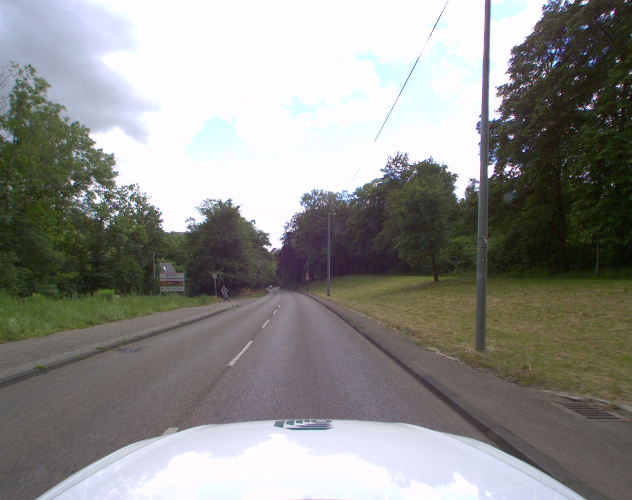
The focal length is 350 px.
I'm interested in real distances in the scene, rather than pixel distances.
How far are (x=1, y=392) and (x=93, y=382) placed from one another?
1.21 metres

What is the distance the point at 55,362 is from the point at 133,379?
2349 mm

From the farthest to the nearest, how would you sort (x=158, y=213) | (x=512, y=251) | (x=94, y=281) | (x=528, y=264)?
(x=158, y=213)
(x=94, y=281)
(x=512, y=251)
(x=528, y=264)

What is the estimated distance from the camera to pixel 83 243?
147 ft

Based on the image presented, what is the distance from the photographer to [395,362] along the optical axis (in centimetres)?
688

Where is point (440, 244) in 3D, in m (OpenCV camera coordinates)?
(10.06, -0.32, 29.68)

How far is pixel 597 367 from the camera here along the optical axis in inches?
216

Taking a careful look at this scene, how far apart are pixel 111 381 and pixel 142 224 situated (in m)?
60.0

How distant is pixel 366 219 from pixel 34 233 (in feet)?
169

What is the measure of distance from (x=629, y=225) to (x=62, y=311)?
27.0m

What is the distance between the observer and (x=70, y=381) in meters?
5.41

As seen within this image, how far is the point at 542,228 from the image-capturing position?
27.9 m

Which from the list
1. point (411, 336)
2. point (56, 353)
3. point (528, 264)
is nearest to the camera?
point (56, 353)

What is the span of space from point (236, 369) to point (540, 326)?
24.8ft

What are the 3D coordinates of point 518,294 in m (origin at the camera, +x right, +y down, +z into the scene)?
(8.65, 1.93, 15.57)

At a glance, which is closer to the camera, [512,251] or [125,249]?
[512,251]

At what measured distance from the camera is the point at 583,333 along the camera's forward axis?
7699mm

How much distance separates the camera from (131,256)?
6136 cm

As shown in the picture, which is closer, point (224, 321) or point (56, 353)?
point (56, 353)

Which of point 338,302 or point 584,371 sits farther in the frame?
point 338,302

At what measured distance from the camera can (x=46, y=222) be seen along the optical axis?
96.4ft

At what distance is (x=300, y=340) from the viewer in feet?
31.9

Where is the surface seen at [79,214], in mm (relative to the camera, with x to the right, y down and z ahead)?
(-27121, -3957, 39630)
